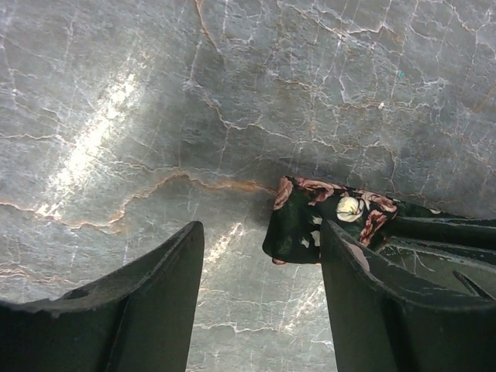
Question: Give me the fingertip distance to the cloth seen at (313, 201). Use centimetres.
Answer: Around 2.9 cm to the cloth seen at (313, 201).

